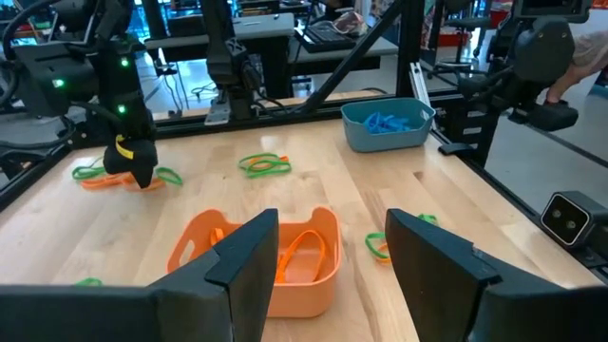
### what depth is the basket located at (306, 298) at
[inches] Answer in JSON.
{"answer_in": 10}

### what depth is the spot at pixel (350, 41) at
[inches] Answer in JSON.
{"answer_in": 39}

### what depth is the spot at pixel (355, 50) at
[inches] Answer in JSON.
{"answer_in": 25}

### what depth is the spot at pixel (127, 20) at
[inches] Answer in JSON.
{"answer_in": 15}

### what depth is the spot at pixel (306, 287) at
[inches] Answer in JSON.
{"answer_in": 10}

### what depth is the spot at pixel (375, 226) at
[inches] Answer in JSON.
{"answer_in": 15}

